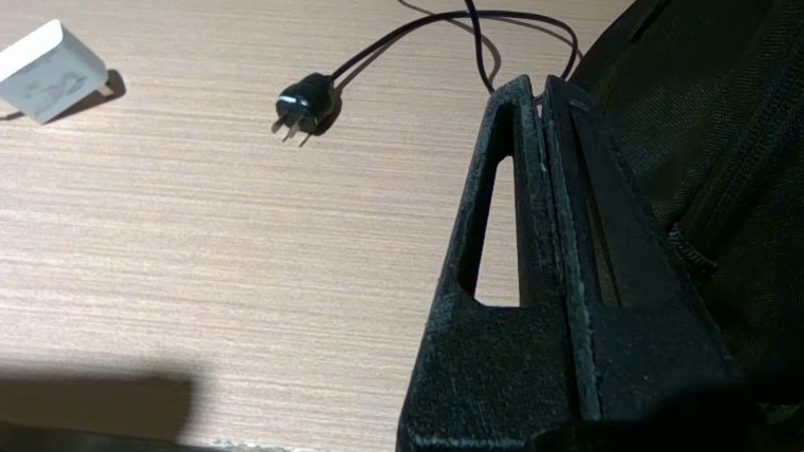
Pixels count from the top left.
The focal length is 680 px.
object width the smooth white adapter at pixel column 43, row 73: 58 mm
